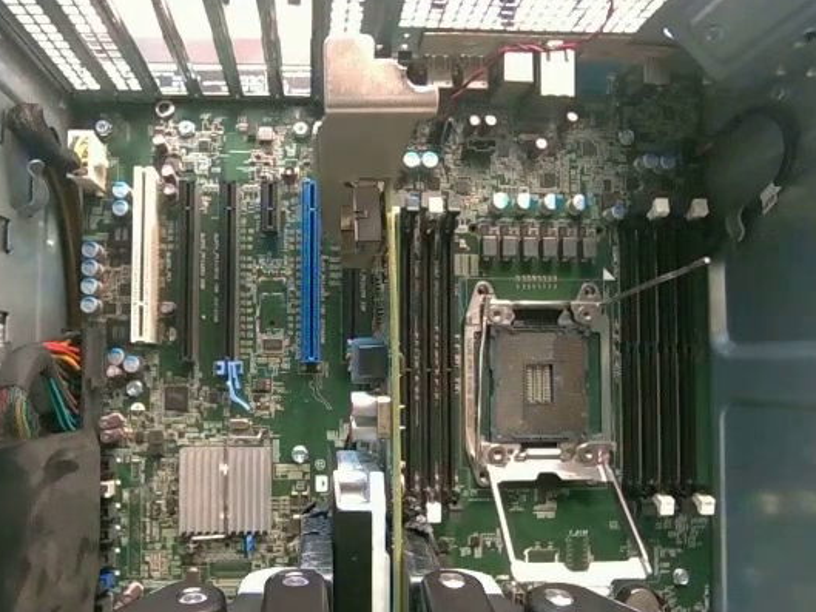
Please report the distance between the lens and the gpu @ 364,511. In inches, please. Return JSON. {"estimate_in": 4.8}
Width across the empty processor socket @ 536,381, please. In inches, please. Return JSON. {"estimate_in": 1.9}
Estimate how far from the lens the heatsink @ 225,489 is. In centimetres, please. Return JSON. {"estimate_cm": 29.8}
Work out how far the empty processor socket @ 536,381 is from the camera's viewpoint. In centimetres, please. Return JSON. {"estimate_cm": 30.8}
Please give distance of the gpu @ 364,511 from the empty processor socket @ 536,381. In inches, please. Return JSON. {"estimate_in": 8.3}
